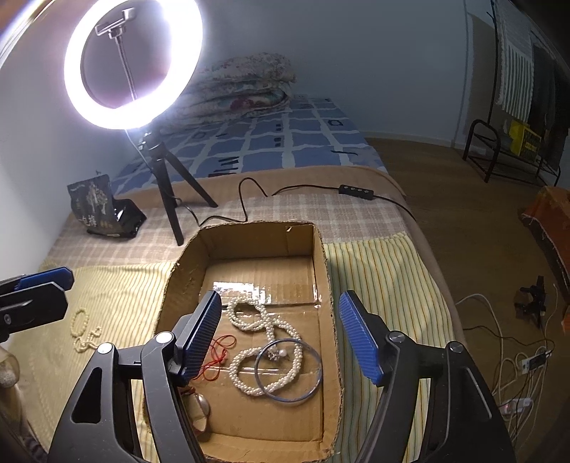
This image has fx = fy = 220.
(1) Guess how far the black tripod seen at (171, 199) is from the lens. (Unit: inches) Tell me briefly.
Solution: Depth: 13.5 inches.
(2) I need the actual distance from the black tripod seen at (171, 199) to the spot at pixel (434, 89), not the on-screen one. (Unit: inches) Tell me briefly.
Solution: They're about 71.4 inches apart.
(3) Camera distance of the open cardboard box seen at (257, 239) in inches? Tell me briefly.
Solution: The camera is 11.5 inches from the open cardboard box seen at (257, 239).
(4) What is the distance between the camera and the spot at pixel (302, 249) in inches? Tell me briefly.
Solution: That's 11.6 inches.
(5) Estimate how far the spot at pixel (198, 128) lies from the open cardboard box seen at (257, 239) in the physical scene. (Unit: inches) Tell me briefly.
Solution: approx 35.6 inches
(6) Let me know the depth of the spot at pixel (434, 89). (Unit: inches) Tell me briefly.
Solution: Estimated at 41.0 inches.
